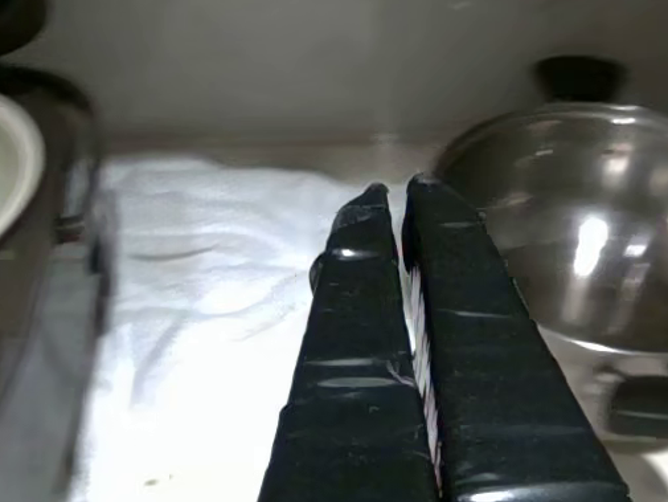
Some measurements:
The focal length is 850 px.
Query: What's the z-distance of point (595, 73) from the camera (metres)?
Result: ~0.68 m.
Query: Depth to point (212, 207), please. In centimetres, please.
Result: ~68 cm.
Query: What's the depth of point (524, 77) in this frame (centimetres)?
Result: ~73 cm.
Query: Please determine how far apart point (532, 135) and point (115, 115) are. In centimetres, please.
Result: ~35 cm.
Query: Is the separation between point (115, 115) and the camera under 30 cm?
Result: Nope.
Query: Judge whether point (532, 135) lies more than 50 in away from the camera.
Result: Nope.
